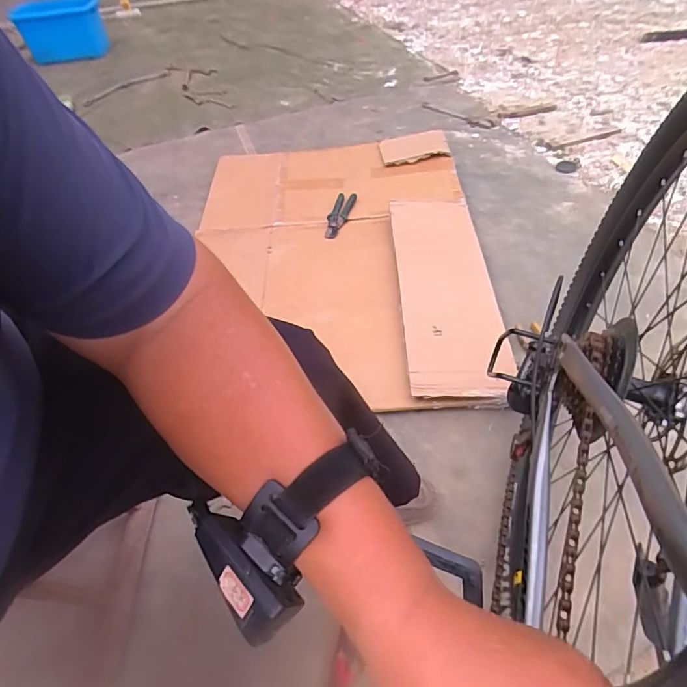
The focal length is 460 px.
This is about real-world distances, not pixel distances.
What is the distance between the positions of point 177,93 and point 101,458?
201.3cm

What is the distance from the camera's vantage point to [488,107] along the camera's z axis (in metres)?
1.53

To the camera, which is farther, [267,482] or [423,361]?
[423,361]

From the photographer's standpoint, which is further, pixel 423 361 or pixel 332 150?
pixel 332 150

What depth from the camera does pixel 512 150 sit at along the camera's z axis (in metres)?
1.36

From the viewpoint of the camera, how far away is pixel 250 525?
0.23m

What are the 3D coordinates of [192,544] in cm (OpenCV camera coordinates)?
(-23.1, 30.8, 70.8)

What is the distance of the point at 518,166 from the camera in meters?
1.30

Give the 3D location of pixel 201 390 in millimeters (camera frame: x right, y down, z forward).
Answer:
(-75, 25, 245)

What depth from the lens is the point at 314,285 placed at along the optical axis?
1.08 metres

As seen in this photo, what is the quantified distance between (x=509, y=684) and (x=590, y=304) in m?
0.61

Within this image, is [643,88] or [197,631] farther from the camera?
[643,88]

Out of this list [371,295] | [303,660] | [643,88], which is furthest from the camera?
[643,88]

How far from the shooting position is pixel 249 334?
260 millimetres

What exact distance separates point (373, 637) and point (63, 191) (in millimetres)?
236

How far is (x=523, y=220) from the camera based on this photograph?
3.794ft

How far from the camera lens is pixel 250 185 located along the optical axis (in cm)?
139.0

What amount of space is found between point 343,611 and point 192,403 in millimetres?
126

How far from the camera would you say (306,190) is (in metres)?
1.30

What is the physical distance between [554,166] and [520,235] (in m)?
0.35

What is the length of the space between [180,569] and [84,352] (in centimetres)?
53.6

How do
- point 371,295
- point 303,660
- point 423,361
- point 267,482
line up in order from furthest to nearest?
point 371,295
point 423,361
point 303,660
point 267,482

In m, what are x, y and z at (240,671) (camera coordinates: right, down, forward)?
(-0.134, 0.427, 0.603)
